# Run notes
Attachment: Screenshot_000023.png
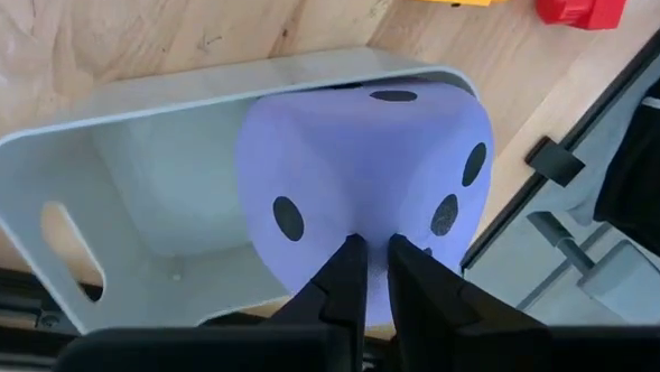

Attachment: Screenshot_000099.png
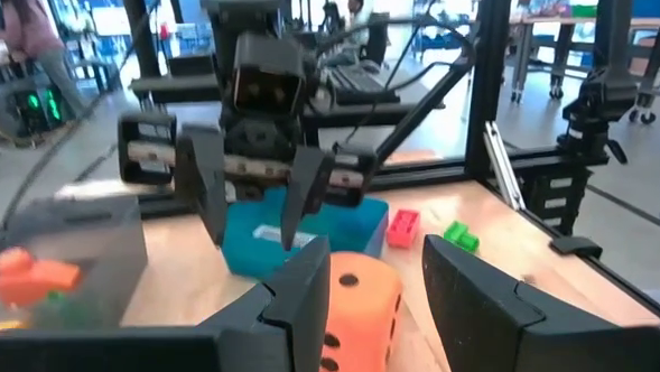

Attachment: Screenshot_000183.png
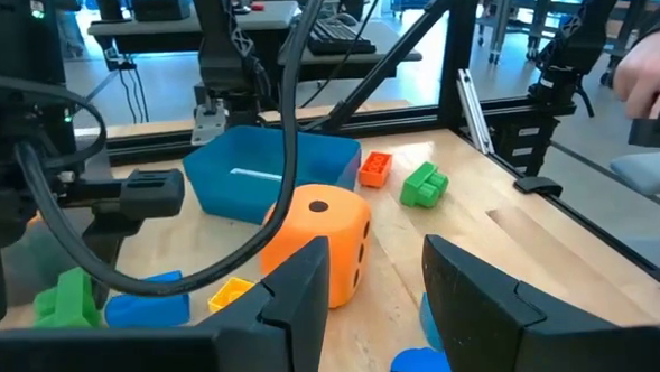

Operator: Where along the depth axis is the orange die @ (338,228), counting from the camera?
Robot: The orange die @ (338,228) sits about 11.0 in away.
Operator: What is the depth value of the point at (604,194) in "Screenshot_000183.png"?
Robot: I'd estimate 78.2 in.
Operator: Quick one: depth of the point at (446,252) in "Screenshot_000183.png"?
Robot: About 3.5 in.
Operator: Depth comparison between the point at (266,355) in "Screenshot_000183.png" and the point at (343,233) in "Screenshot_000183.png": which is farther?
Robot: The point at (343,233) in "Screenshot_000183.png" is further away.
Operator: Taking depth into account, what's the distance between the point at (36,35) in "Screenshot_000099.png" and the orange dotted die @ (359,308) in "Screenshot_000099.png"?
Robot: Around 188.1 in, point to point.
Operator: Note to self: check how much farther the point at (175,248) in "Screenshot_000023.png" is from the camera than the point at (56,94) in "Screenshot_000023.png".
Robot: Looks like 2.7 in.
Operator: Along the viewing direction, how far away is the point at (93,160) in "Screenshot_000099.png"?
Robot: Estimated at 128.6 in.
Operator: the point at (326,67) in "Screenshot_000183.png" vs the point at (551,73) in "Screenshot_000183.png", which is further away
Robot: The point at (326,67) in "Screenshot_000183.png" is further.
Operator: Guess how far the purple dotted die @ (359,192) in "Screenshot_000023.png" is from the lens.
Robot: Approximately 4.2 in.
